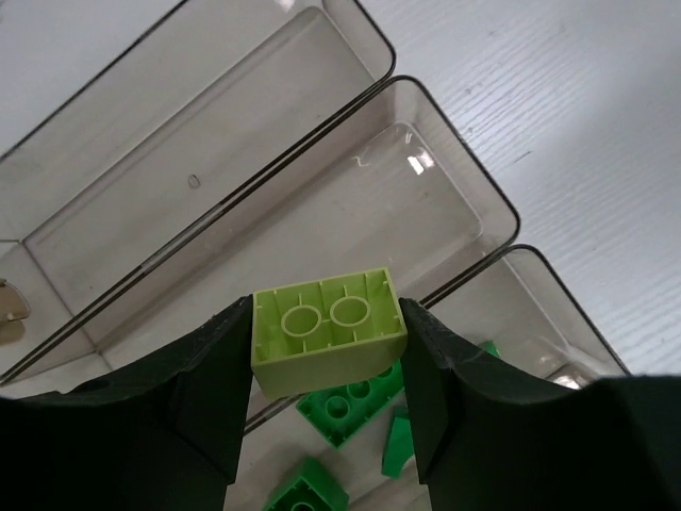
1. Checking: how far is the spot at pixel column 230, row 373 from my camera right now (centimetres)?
11.4 centimetres.
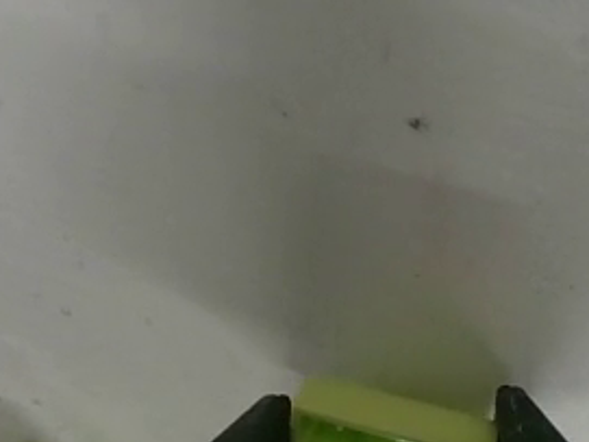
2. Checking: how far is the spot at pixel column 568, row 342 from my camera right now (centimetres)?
13.6 centimetres.
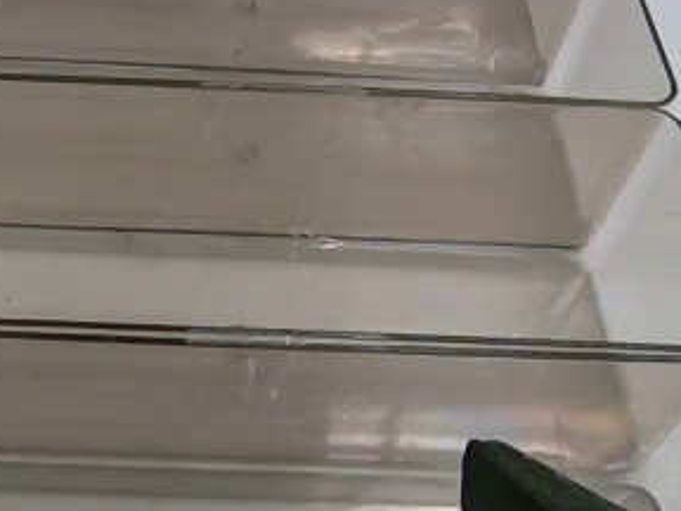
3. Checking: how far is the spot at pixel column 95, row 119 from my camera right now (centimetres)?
25.8 centimetres.
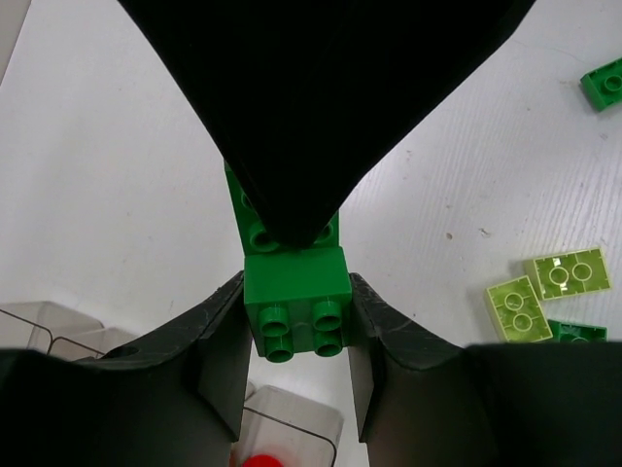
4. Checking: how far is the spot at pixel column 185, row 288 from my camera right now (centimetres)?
34.6 centimetres.
